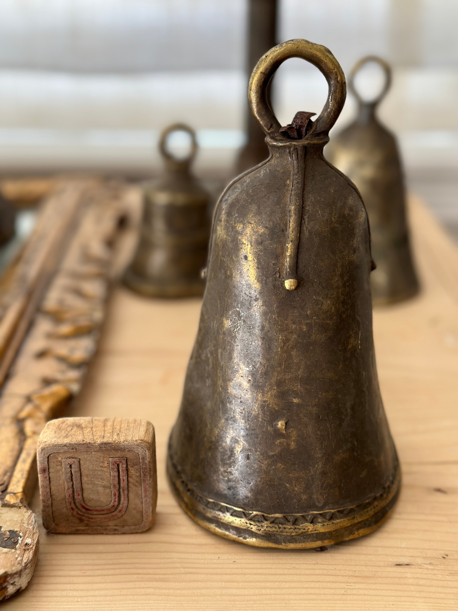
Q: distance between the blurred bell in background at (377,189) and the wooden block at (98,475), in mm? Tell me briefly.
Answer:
Estimated: 212 millimetres.
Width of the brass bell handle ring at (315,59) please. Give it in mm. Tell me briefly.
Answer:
Roughly 27 millimetres.
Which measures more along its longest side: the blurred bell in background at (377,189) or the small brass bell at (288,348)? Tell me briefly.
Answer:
The bigger one is the small brass bell.
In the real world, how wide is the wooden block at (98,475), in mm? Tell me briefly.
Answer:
Best guess: 34 millimetres.
